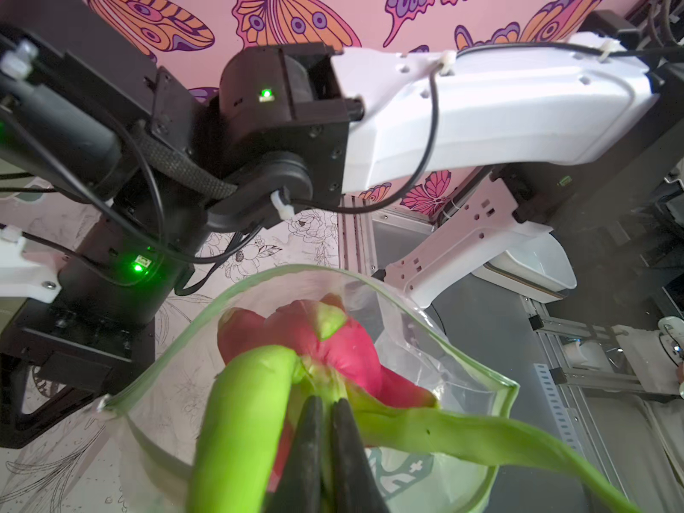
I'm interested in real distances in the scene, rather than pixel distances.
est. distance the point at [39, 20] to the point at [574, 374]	93.9 centimeters.
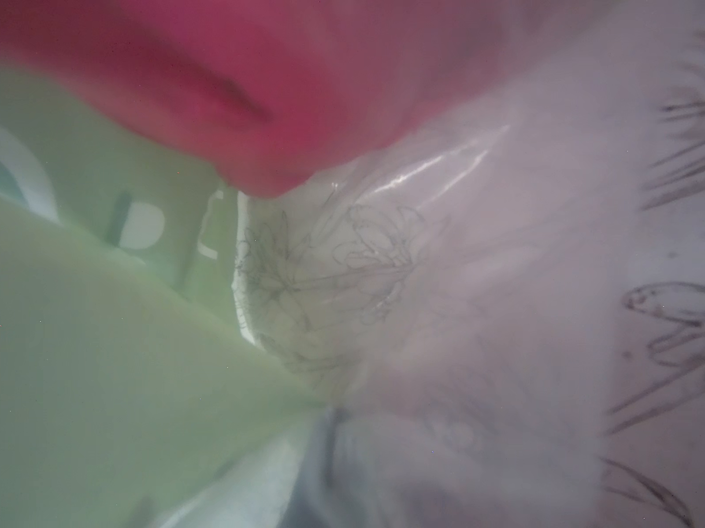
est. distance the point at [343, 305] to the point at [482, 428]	5.3 centimeters.
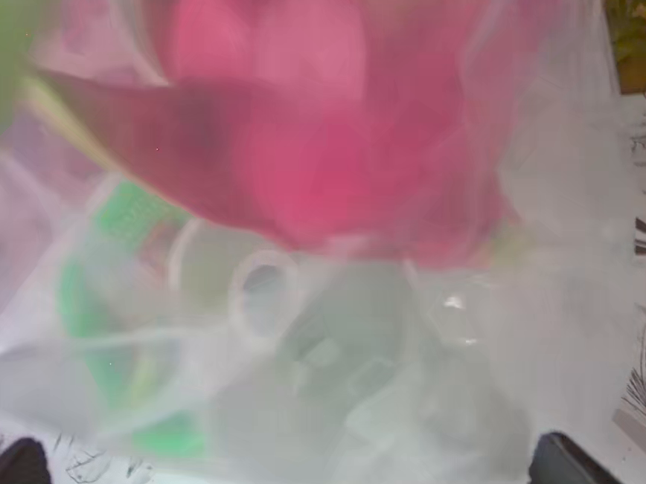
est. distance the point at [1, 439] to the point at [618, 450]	55.1 centimeters.
